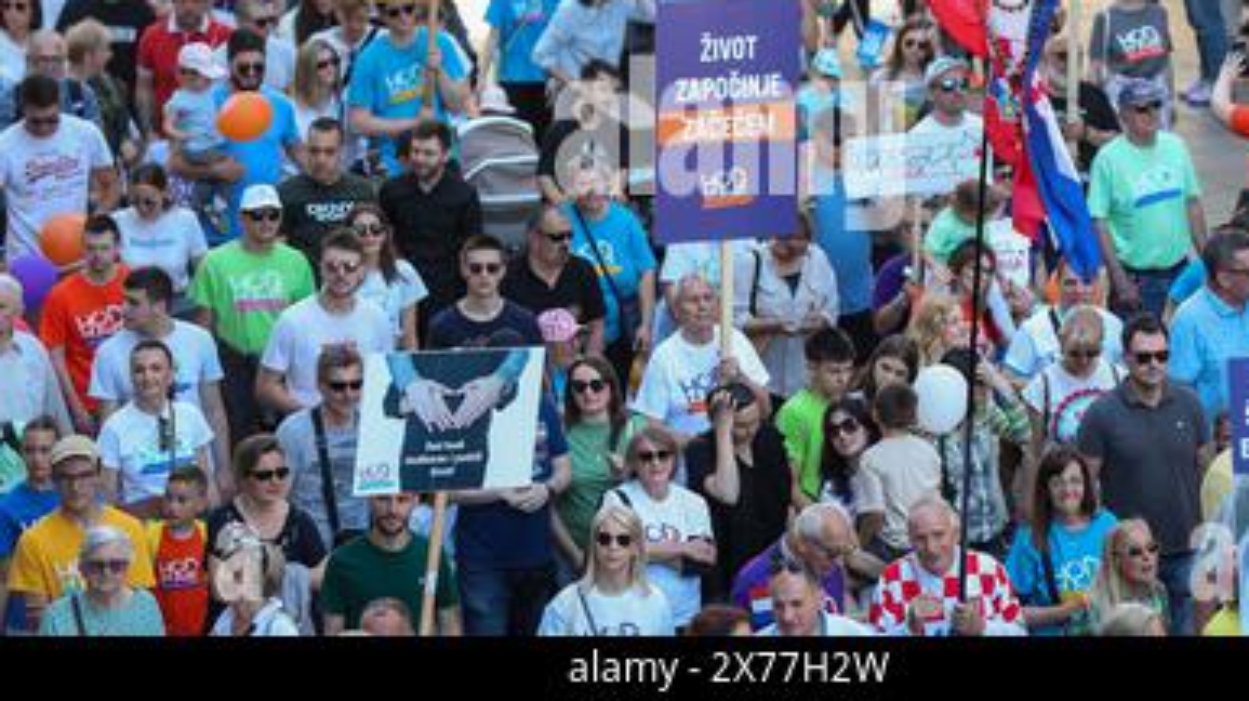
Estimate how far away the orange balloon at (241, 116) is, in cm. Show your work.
Edge pixels: (217, 116), (273, 116)
True size: about 22.9 cm
Size in pixels = 273 - 217 = 56 px
Focal length: about 4570 px
Depth = focal length * true size / size in pixels = 4570 * 22.9 / 56 = 1868.8 cm
